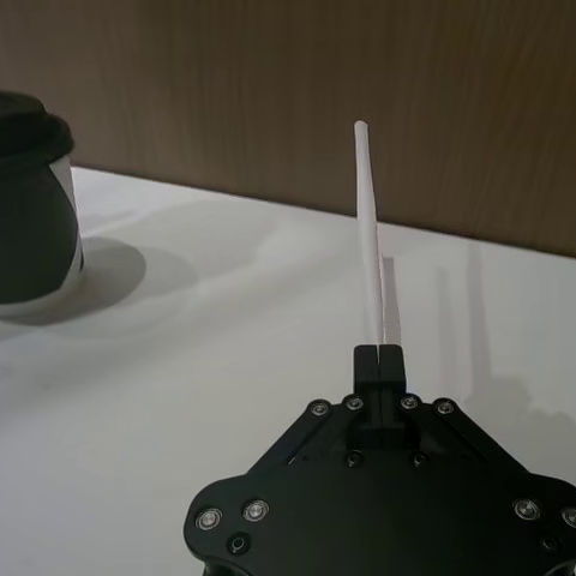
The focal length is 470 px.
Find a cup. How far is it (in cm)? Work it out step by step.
Pixel: (21, 234)
Opposite edges: (21, 95), (21, 315)
Size in pixels = 315 − 95 = 220 px
Actual size ≈ 11.8 cm
Distance = focal length × actual size / size in pixels = 470 × 11.8 / 220 = 25.2 cm
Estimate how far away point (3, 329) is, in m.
0.26
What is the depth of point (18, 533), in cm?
17.7
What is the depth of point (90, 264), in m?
0.31
